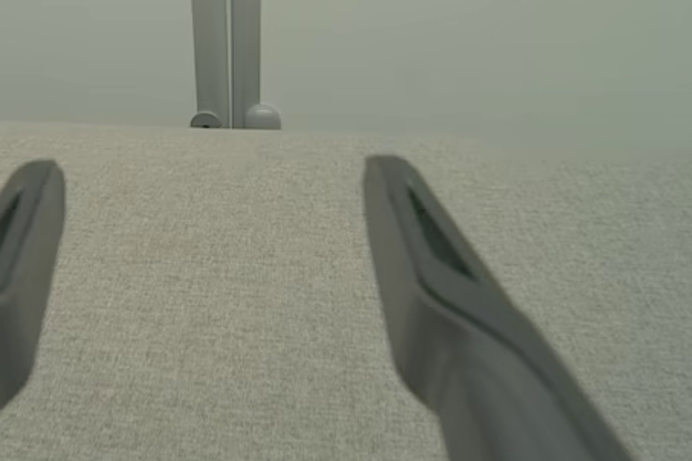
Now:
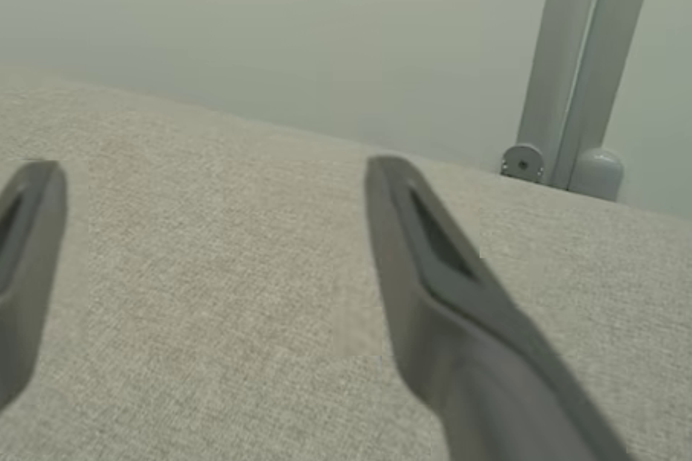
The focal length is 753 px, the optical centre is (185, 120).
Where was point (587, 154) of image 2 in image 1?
[251, 110]
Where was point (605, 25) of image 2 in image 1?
[237, 6]
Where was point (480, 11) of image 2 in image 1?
[144, 9]
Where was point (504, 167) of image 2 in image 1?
[190, 132]
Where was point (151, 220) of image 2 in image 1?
out of view
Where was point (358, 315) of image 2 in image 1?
hidden
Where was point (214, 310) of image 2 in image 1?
out of view
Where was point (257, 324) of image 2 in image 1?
out of view
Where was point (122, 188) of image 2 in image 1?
out of view
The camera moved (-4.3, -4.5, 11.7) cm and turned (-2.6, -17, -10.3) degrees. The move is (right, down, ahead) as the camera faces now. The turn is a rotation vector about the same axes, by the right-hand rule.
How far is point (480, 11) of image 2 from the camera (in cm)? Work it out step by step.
Same point in image 1: (144, 9)
Lens distortion: small
Without the rotation = (144, 9) rotated by (2.6, 17, 10.3) degrees = (395, -16)
Parallax in x = 395 − 480 = -85 px
Pixels from centre = 395 − 185 = 210 px
Depth = (focal length × move right − pixels from centre × move ahead) ÷ parallax = (753 × (-4.3) − 210 × 11.7) ÷ (-85) = (-3237.9 − 2457) ÷ (-85) = -5694.9 ÷ (-85) = 67.0 cm
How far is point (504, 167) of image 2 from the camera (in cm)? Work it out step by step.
Same point in image 1: (190, 132)
Lens distortion: small
Without the rotation = (190, 132) rotated by (2.6, 17, 10.3) degrees = (420, 119)
Parallax in x = 420 − 504 = -84 px
Pixels from centre = 420 − 185 = 235 px
Depth = (focal length × move right − pixels from centre × move ahead) ÷ parallax = (753 × (-4.3) − 235 × 11.7) ÷ (-84) = (-3237.9 − 2749.5) ÷ (-84) = -5987.4 ÷ (-84) = 71.3 cm
